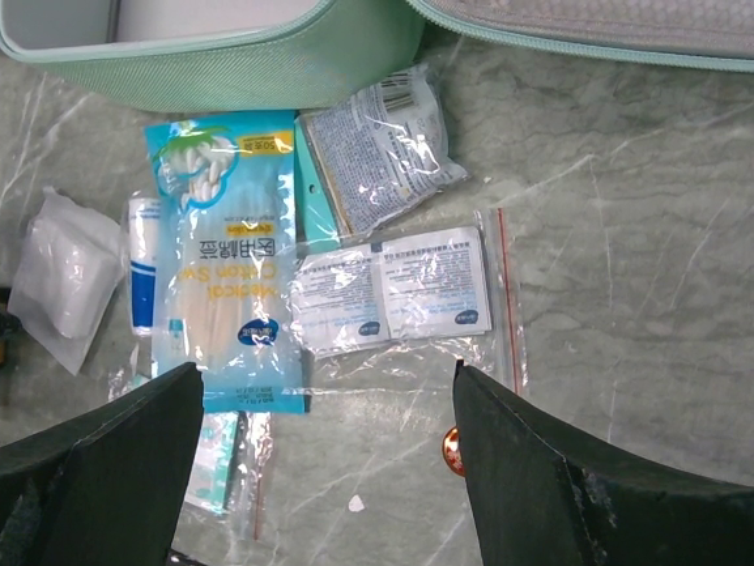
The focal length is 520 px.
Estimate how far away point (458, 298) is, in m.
0.246
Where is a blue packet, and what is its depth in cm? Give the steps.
Position in the image: (224, 169)
Edges: (218, 115), (230, 411)
Size in the image = sqrt((230 - 218)^2 + (411 - 115)^2) = 296 px
True size: about 17.3 cm
Depth = focal length * true size / size in the image = 520 * 17.3 / 296 = 30.4 cm
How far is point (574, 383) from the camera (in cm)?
23.2
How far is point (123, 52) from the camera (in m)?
0.240
